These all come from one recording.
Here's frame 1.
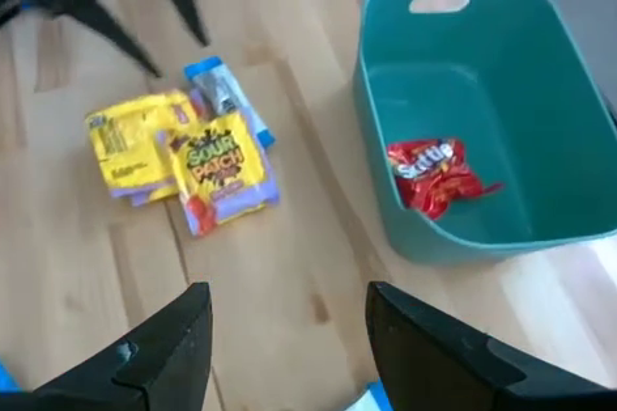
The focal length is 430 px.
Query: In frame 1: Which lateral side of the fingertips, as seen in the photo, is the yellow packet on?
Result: Left.
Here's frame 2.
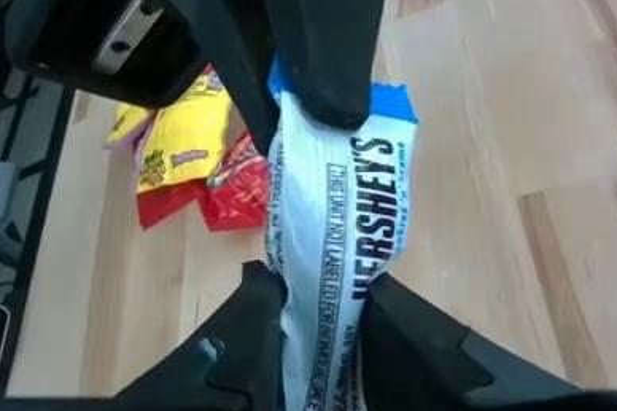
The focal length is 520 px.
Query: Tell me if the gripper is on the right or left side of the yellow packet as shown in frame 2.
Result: Right.
